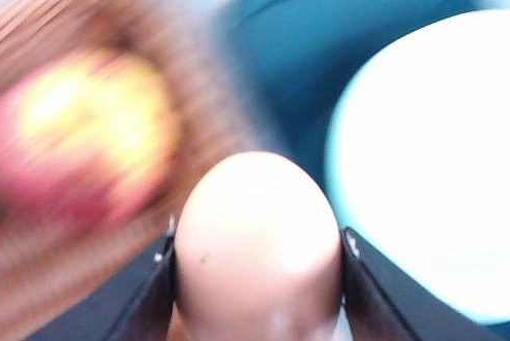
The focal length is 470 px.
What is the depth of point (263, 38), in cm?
29.1
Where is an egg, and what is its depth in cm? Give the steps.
Pixel: (257, 245)
Opposite edges: (176, 265), (340, 265)
Apparent size = 340 - 176 = 164 px
True size ≈ 3.9 cm
Depth = focal length × true size / apparent size = 470 × 3.9 / 164 = 11.2 cm
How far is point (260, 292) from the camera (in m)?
0.101
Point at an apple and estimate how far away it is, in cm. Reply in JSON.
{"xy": [75, 146], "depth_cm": 18.8}
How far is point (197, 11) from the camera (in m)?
0.294
